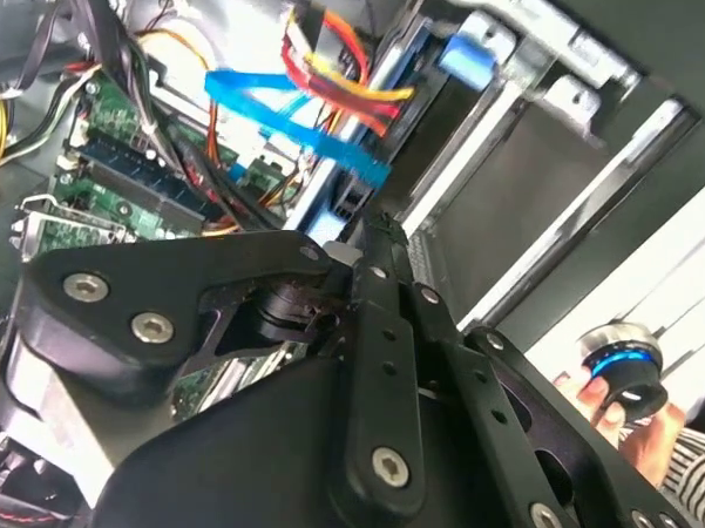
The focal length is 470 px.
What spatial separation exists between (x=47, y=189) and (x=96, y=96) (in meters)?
0.090

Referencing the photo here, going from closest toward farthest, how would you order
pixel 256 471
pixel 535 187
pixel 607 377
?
pixel 256 471 < pixel 535 187 < pixel 607 377

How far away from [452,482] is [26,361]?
6.9 cm

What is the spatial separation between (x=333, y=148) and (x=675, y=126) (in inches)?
4.27

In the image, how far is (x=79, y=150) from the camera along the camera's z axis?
286 millimetres

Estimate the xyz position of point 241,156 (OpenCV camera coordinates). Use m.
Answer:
(-0.064, -0.062, 0.268)

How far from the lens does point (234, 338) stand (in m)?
0.107

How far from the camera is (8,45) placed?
0.209 m

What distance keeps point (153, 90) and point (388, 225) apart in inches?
9.11

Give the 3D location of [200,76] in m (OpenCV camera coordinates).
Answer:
(-0.098, -0.121, 0.297)

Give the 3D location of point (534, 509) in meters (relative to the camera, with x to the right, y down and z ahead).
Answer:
(0.026, 0.035, 0.066)

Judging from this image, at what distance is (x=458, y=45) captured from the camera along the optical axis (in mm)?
143

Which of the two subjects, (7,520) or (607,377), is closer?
(7,520)

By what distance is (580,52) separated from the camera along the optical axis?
13.4cm

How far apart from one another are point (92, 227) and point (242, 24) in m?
0.176

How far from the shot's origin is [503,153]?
29.0 centimetres

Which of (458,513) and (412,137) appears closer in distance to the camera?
(458,513)

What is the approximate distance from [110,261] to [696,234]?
1.321ft

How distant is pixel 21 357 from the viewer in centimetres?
7.0

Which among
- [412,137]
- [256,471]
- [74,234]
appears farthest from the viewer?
[74,234]

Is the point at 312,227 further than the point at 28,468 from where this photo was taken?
No

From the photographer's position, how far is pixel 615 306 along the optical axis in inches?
15.11

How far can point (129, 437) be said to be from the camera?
6.5 centimetres
